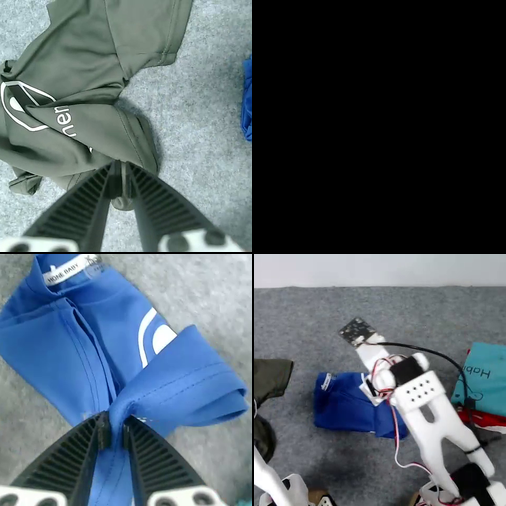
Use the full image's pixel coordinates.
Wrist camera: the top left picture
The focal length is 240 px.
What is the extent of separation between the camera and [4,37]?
0.23m

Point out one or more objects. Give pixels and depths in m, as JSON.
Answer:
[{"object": "green shirt", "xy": [73, 94], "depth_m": 0.216}]

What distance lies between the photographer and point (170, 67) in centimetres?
21.5

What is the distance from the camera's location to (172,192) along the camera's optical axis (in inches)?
4.06

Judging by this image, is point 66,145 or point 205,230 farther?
point 66,145

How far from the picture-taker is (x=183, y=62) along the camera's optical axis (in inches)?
8.41

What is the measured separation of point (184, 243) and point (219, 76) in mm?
173

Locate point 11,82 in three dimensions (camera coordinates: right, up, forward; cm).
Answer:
(-10.4, 3.9, 21.9)

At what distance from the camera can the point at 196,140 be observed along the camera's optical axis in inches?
8.69

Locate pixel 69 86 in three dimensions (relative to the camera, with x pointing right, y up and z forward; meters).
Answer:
(-0.052, 0.036, 0.222)

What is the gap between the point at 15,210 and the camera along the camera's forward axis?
0.25m

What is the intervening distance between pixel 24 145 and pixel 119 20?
0.465ft

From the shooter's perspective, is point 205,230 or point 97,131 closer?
point 205,230

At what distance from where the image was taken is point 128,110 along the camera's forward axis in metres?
0.22

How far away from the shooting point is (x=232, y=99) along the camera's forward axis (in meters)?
0.21

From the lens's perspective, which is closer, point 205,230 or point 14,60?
point 205,230

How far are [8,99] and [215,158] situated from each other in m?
0.19
